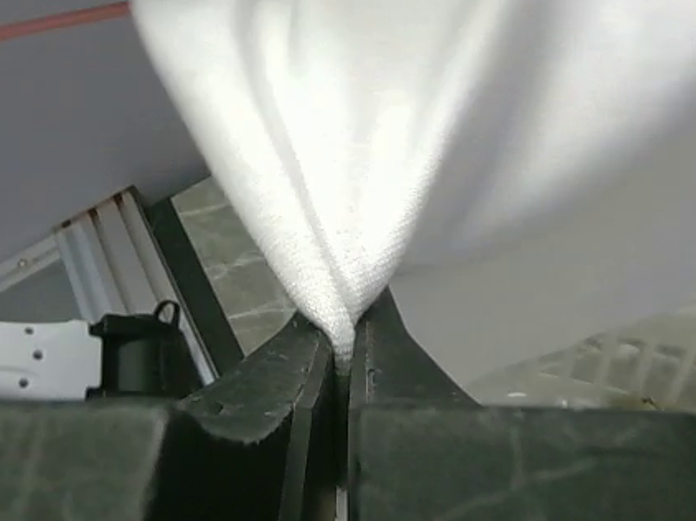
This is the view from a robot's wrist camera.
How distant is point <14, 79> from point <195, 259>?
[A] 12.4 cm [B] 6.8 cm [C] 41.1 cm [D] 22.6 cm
[D]
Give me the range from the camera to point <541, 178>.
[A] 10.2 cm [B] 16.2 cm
[B]
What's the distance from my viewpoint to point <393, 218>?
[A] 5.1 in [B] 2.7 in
[A]
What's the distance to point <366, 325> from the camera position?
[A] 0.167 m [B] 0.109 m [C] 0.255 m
[B]
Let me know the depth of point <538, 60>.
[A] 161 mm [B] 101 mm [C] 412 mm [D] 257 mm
[A]
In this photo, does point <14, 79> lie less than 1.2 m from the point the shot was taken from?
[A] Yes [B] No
[A]
